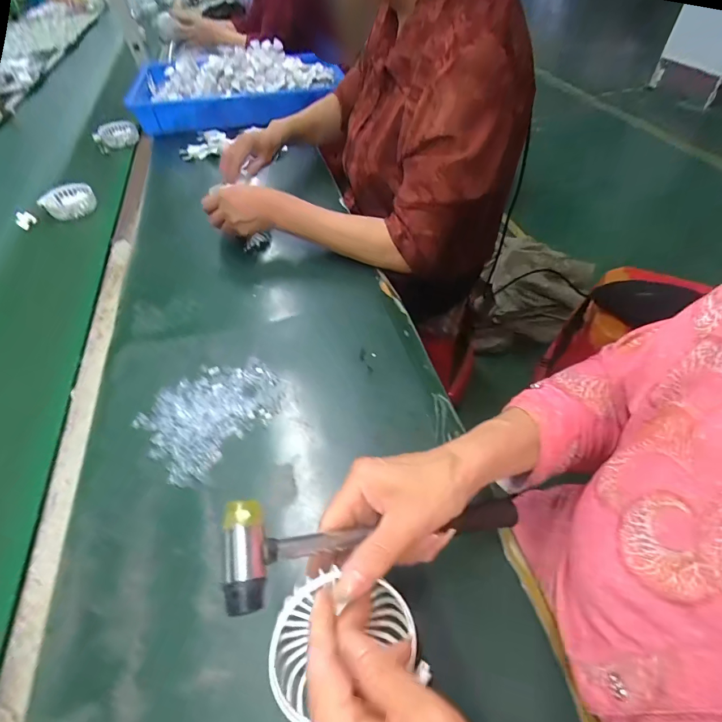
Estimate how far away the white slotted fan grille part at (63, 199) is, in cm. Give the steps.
Edge pixels: (40, 207), (91, 188)
Actual span ≈ 11.0 cm
Span in the image = sqrt((91 - 40)^2 + (207 - 188)^2) = 54 px
Focal length ≈ 390 px
Depth = focal length * actual span / span in the image = 390 * 11.0 / 54 = 79.4 cm
